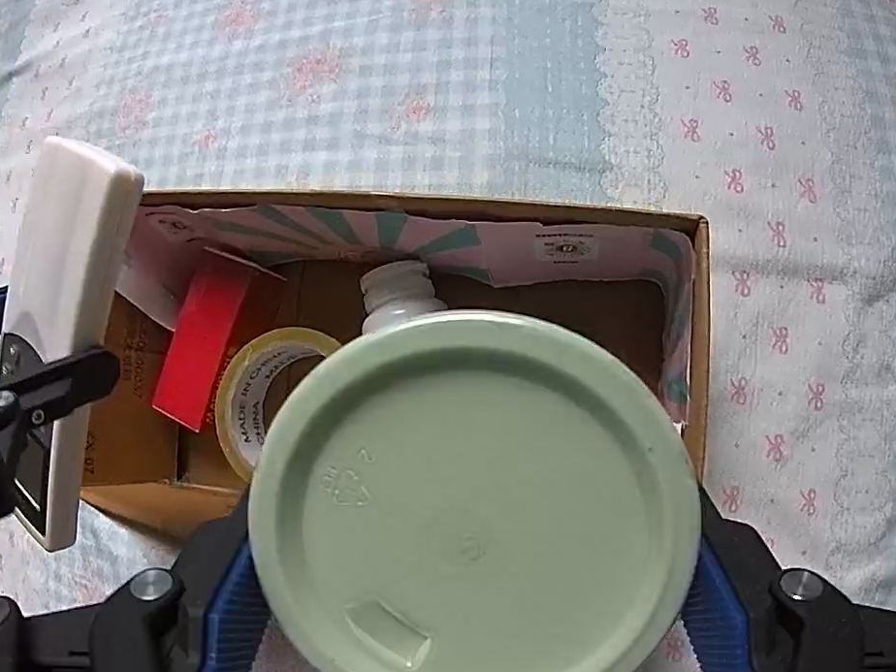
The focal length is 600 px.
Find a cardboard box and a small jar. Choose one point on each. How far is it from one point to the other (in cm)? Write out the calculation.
Cardboard box: at (619, 316), depth ~ 29.0 cm
Small jar: at (399, 290), depth ~ 29.1 cm
Offset in the image plane ~ 11.0 cm
Depth offset = 29.1 - 29.0 = 0.1 cm
Total distance = sqrt(offset in the image plane**2 + depth offset**2) = sqrt(11.0**2 + 0.1**2) = 11.0 cm
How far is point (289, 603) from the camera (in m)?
0.082
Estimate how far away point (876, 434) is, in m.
0.264
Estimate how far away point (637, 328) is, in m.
0.287
